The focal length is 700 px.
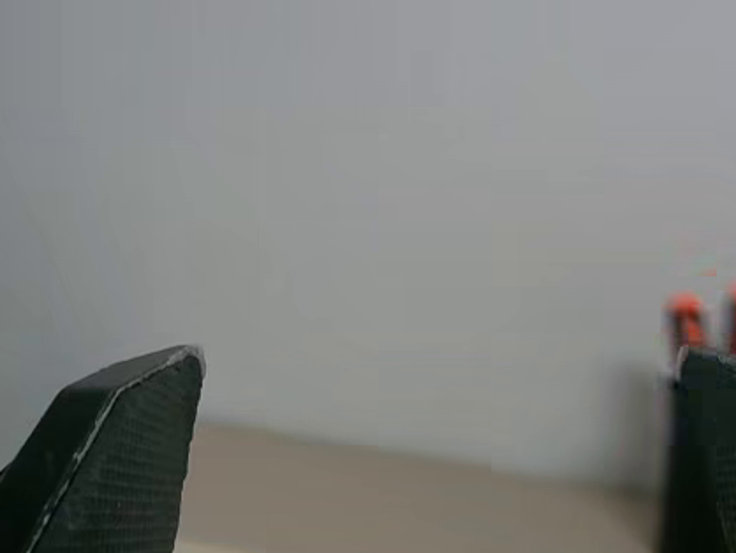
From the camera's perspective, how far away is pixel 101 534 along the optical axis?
0.219ft

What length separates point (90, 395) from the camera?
73 millimetres

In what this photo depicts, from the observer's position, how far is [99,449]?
0.068 m

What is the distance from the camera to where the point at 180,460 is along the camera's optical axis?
94mm

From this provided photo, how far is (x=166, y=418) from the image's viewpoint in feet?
0.288

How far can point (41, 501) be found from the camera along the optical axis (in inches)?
2.39

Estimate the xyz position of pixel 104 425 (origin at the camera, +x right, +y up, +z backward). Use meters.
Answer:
(-0.026, -0.015, -0.069)

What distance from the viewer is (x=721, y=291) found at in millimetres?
507

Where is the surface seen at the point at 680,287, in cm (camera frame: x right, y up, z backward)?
(23.3, -0.9, -51.5)

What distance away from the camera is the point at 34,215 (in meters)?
0.792

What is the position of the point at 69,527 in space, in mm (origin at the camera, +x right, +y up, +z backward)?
(-27, -23, -62)

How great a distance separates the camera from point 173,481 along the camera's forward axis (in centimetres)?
9.0
